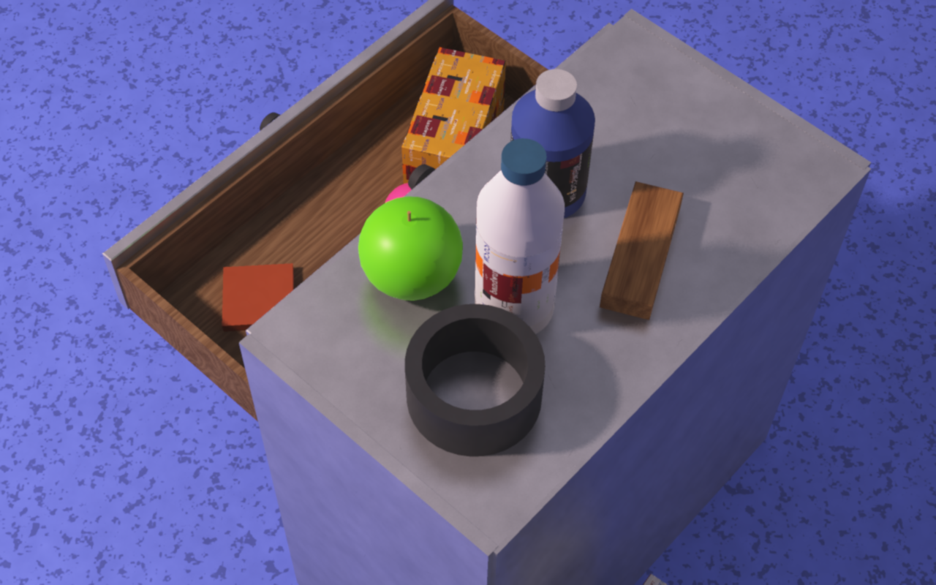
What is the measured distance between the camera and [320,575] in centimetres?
140.6

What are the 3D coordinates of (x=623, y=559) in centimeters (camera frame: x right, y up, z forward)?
(14.8, -25.4, 137.7)

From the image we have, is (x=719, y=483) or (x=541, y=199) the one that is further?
(x=719, y=483)

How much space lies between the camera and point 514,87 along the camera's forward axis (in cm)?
146.0

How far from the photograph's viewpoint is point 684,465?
1.331m

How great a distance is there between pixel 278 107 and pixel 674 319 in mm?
879

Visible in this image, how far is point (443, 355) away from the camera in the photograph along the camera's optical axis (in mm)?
1084

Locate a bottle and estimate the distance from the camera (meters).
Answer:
[520,236], 0.992 meters

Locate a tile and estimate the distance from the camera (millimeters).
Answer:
(253,292), 1332 millimeters

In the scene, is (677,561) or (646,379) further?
(677,561)

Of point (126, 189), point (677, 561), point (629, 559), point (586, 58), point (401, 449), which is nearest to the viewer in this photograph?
point (401, 449)

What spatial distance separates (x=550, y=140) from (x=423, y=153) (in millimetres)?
281

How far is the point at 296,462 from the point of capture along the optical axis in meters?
1.202

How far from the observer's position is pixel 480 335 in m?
1.075

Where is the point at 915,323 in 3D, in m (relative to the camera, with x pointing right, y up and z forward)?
(0.519, -0.036, 1.681)

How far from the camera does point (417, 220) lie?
3.516 ft

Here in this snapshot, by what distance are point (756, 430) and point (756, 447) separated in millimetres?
73

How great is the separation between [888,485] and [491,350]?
0.669 meters

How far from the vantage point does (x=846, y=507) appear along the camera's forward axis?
5.098ft
